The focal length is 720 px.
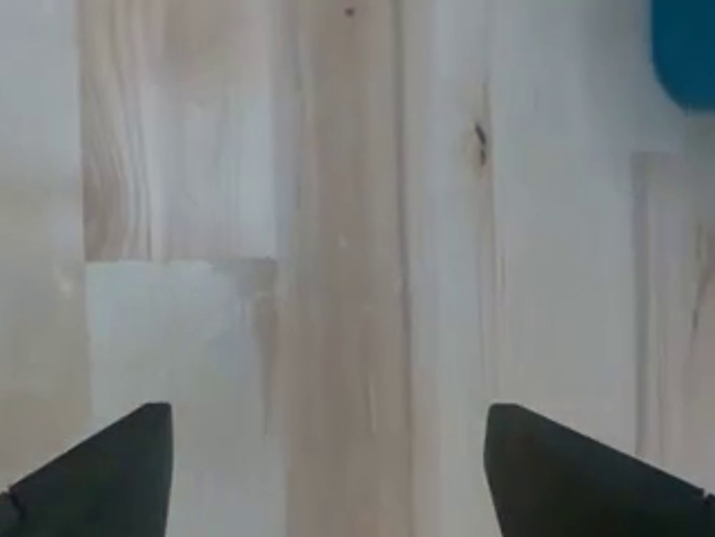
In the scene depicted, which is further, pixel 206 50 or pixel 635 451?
pixel 635 451

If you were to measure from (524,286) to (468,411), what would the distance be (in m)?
0.037

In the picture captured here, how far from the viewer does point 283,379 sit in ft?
0.551

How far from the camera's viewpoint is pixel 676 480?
0.083 metres

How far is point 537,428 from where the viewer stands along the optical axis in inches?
3.83

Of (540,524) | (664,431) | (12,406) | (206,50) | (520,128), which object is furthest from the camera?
(664,431)

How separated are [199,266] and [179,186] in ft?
0.060

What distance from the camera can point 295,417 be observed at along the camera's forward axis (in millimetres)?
169

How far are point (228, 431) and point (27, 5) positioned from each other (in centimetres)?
10.0

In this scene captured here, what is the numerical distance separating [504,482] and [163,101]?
0.347ft

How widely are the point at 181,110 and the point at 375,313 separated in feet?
0.218

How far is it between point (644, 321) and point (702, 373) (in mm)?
29

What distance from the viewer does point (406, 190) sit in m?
0.184

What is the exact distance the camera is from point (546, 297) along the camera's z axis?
0.674 feet

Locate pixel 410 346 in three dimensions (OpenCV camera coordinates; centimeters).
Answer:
(1.3, 2.0, 18.5)

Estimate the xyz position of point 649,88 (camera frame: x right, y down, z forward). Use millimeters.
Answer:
(83, -52, 224)

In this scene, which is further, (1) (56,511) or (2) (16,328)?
(2) (16,328)

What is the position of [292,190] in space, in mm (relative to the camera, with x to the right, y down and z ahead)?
(-16, -18, 170)

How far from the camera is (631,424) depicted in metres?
0.220

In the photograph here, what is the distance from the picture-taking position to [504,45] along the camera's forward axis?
199 mm

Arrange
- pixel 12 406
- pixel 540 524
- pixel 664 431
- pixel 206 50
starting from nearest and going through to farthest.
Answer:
pixel 540 524 → pixel 12 406 → pixel 206 50 → pixel 664 431

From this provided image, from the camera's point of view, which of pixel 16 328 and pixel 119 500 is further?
pixel 16 328

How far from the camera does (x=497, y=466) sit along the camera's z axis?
105 millimetres
